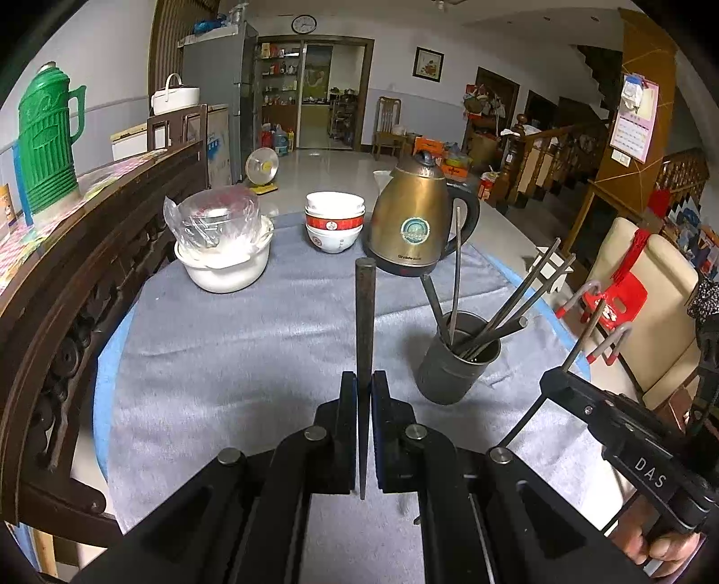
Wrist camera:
Is the surface at (415, 462) more distant from the camera than 100 mm?
Answer: No
I want to know how far the surface at (543, 170) is from the camera. Measure in millimetres. Reply in plain English.
Answer: Approximately 2442 mm.
The surface at (332, 176) vs the surface at (142, 454): is the first one nearer the camera?
Answer: No
Which is closest to the camera between the surface at (343, 306) and the surface at (251, 430)? Reply in plain English.
Answer: the surface at (251, 430)
How far are the surface at (380, 213) and the surface at (343, 306) from each other? Measure in millimetres. Reply in plain English.
Answer: ~190 mm
Quick one: depth of the surface at (380, 213)? Measure in millimetres. Reply in plain English.
Answer: The depth is 494 mm.
